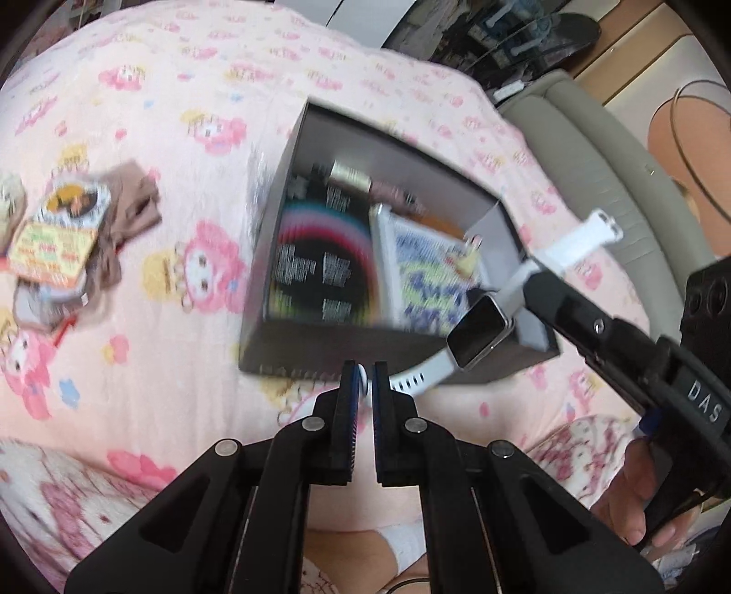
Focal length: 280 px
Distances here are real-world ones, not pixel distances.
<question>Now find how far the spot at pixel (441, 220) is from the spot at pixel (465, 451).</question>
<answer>Close to 14 in.</answer>
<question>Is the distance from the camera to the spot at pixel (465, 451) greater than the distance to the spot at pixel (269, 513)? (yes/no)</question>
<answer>Yes</answer>
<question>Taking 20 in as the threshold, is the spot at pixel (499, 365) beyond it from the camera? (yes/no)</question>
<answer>No</answer>
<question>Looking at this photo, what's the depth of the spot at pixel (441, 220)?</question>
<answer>It's 15 in away.</answer>
